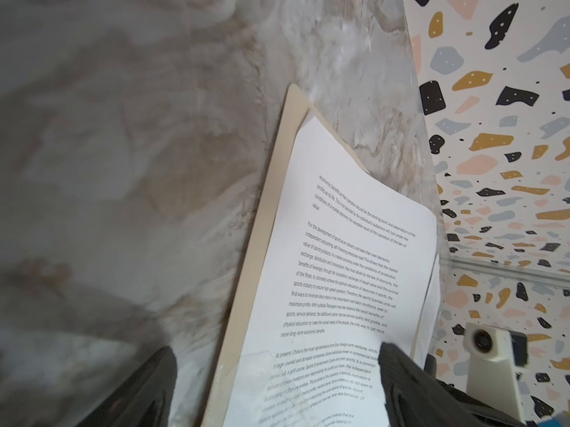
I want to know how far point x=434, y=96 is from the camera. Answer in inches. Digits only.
14.3

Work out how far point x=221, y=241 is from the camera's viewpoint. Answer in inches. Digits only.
4.4

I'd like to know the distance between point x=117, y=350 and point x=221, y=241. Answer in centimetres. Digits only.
5.4

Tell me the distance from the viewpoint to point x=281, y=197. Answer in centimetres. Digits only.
14.1

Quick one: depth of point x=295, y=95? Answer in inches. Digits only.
5.6

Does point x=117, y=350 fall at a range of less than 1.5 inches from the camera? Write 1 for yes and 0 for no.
0

